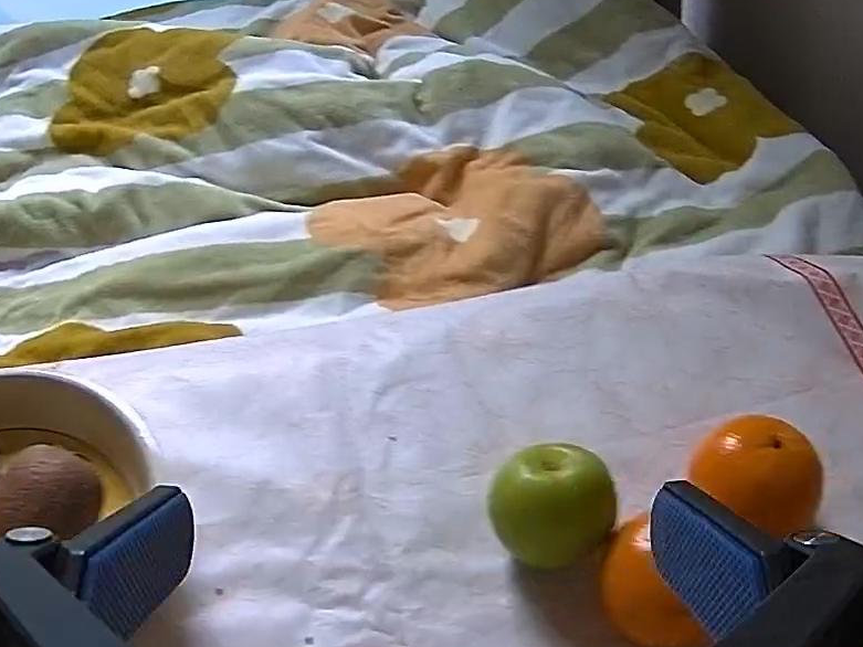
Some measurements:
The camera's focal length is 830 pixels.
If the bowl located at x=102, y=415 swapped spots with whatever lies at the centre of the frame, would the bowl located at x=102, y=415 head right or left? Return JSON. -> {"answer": "right"}
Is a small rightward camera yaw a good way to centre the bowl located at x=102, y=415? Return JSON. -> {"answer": "no"}
